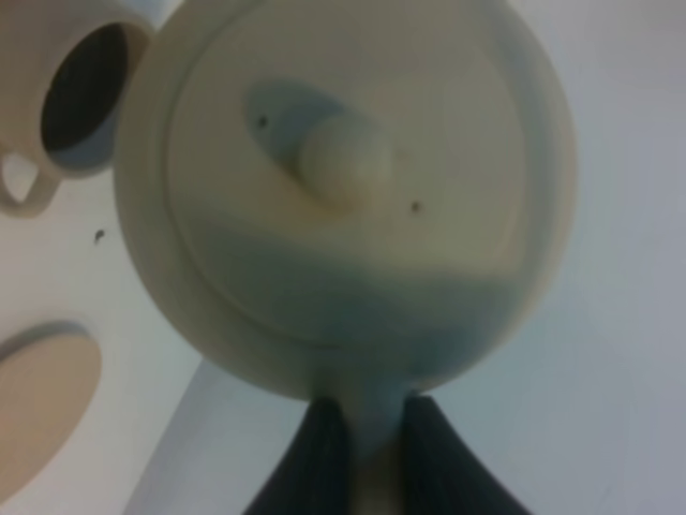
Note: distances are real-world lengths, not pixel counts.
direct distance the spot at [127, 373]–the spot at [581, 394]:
31 centimetres
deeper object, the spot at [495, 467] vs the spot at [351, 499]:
the spot at [495, 467]
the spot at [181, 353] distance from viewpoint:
50 centimetres
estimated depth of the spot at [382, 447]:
10 centimetres
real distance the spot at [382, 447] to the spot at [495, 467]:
41 centimetres
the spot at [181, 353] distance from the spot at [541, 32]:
35 centimetres
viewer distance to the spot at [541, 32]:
44 centimetres
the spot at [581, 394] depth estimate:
46 centimetres
